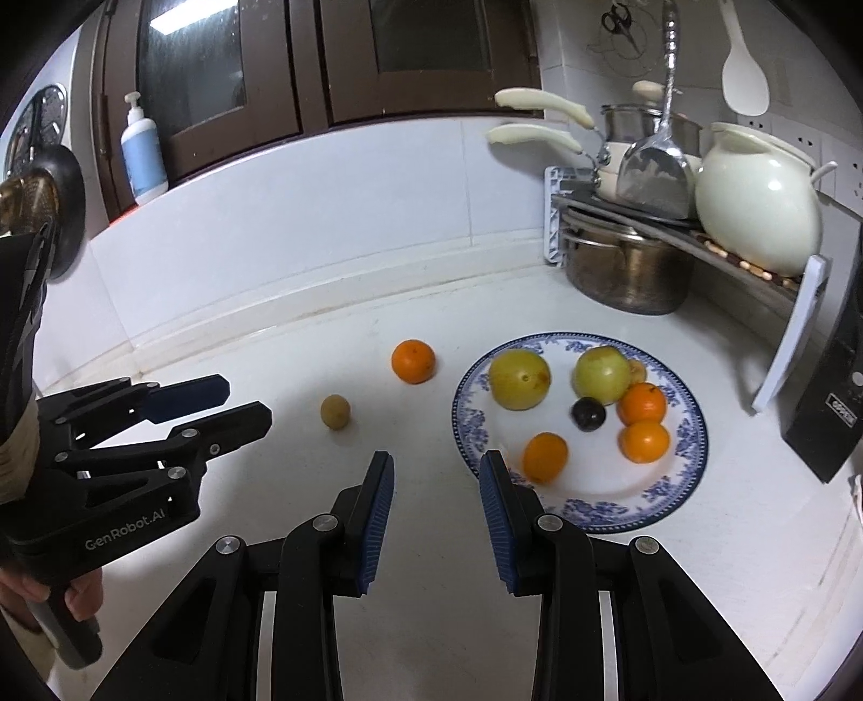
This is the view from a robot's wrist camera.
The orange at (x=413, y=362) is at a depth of 11 inches.
